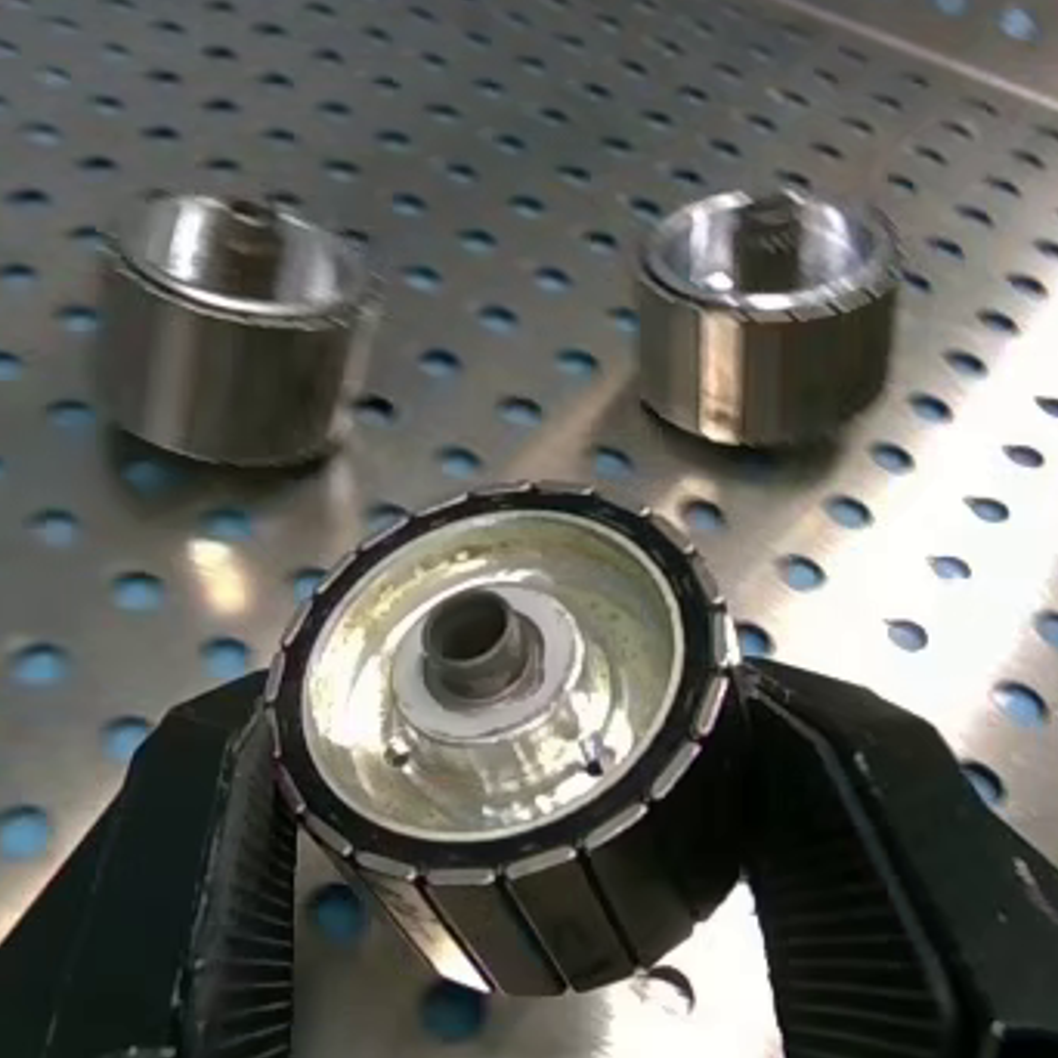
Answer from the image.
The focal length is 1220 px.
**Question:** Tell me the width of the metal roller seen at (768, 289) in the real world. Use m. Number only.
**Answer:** 0.033

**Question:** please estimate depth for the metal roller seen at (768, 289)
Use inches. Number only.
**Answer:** 6.6

